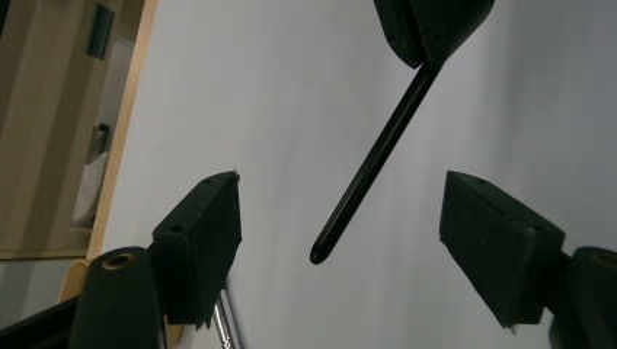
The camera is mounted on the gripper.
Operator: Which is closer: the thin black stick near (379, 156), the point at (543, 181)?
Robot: The thin black stick near (379, 156), it seems.
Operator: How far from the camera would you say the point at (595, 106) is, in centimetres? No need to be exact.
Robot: It's about 14 cm away.
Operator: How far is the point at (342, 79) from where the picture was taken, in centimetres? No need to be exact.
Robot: About 22 cm from the camera.
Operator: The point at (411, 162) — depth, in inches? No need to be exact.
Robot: Its depth is about 7 in.
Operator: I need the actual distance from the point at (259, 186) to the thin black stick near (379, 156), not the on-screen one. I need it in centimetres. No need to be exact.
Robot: My estimate is 16 cm.
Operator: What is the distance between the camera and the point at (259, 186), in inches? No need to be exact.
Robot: Approximately 10 in.
